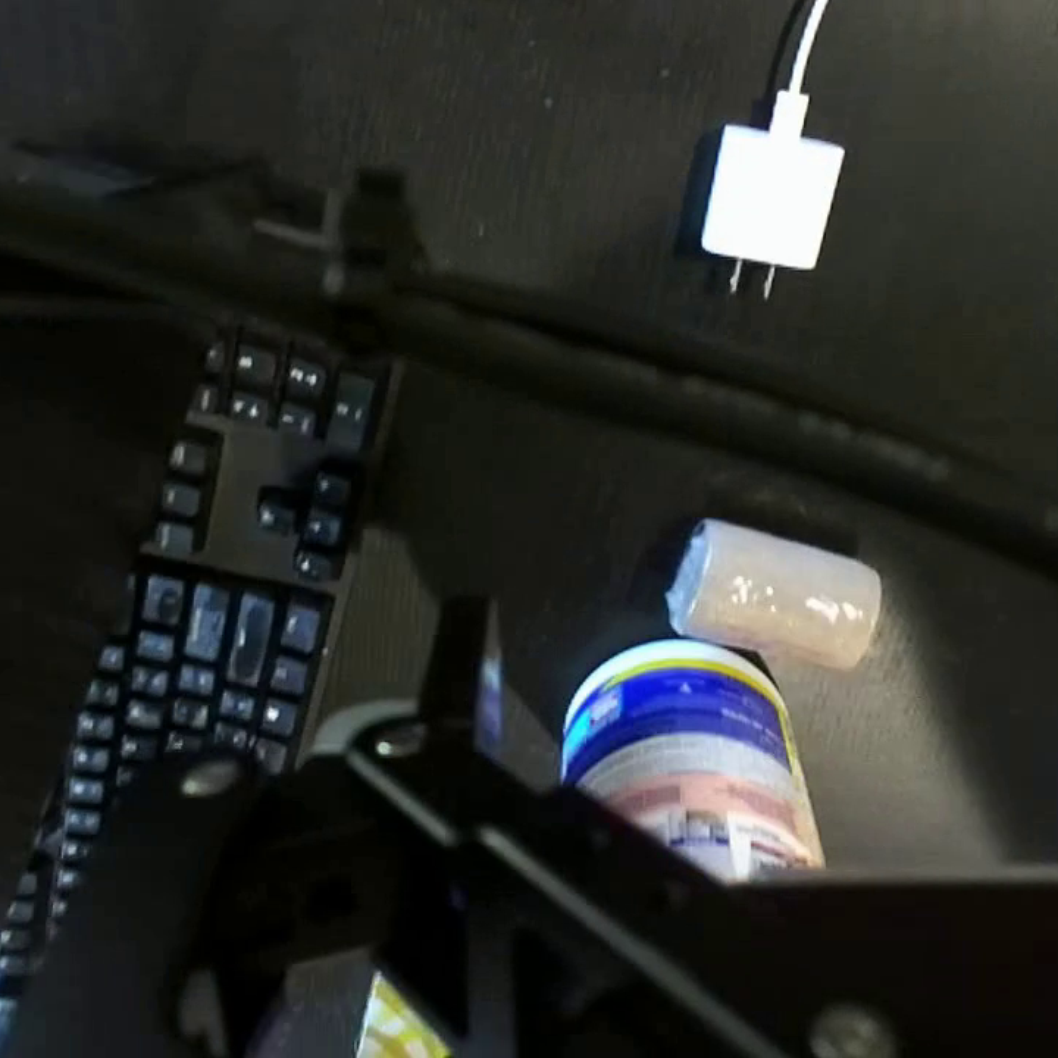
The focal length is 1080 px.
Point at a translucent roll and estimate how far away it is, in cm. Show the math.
Pixel: (778, 592)
Edge pixels: (677, 571), (877, 624)
Size in the image = sqrt((877 - 677)**2 + (624 - 571)**2) = 207 px
True size ~ 8.4 cm
Distance from the camera = focal length * true size / size in the image = 1080 * 8.4 / 207 = 43.8 cm
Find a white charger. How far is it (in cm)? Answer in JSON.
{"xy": [772, 194], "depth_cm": 39.2}
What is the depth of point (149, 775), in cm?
10.7
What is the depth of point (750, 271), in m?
0.418
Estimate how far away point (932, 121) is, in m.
0.393
